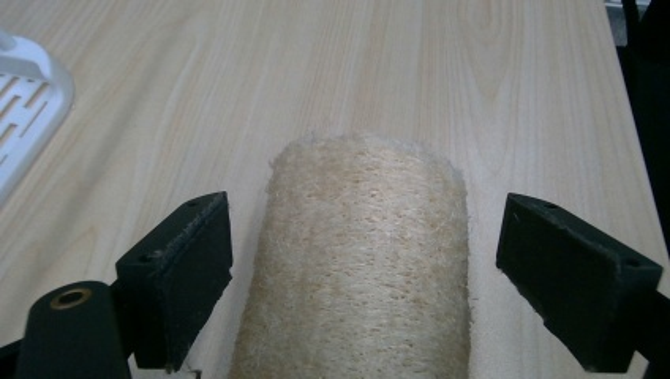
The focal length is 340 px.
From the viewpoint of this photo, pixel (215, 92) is 17.5cm away.
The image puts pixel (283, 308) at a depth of 7.9cm.
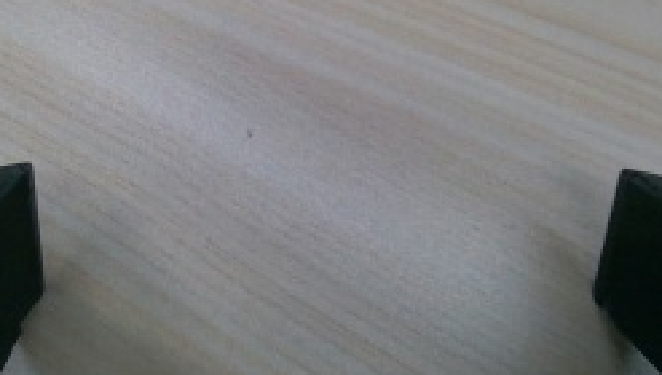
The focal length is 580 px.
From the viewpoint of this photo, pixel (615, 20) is 12.9cm away.
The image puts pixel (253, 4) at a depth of 12.1cm.
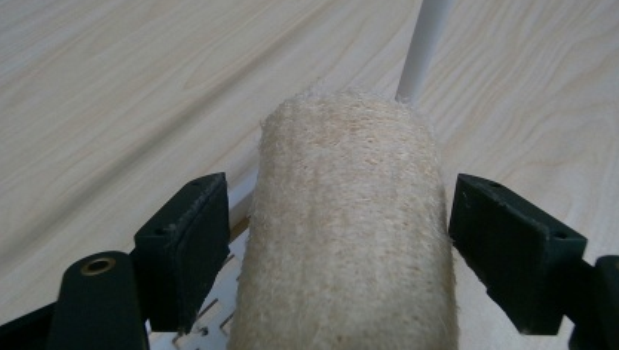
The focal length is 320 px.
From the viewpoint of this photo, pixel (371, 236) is 6.4cm away.
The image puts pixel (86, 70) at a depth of 18.9cm.
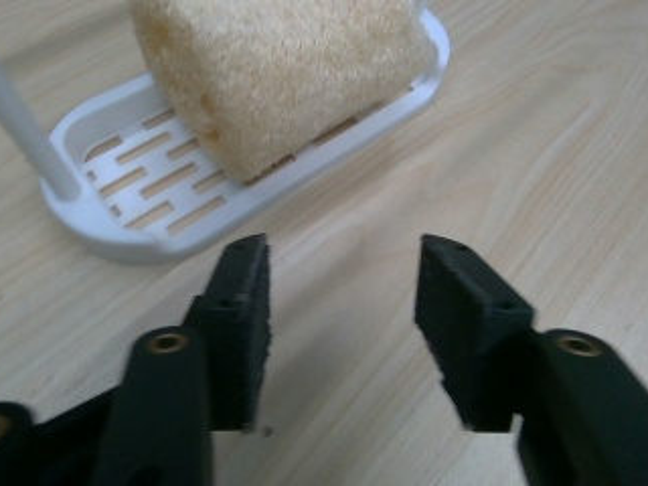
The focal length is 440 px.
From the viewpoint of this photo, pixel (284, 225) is 15.2cm away.
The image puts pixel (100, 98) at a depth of 15.1cm.
